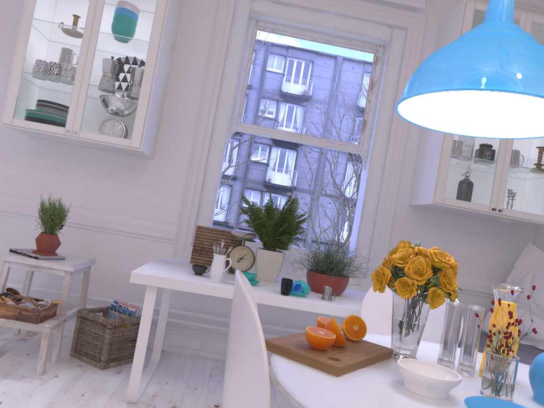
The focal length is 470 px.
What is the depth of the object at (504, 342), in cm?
115.0
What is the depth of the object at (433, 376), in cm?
110.7
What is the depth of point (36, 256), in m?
2.676
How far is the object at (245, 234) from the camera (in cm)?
282.2
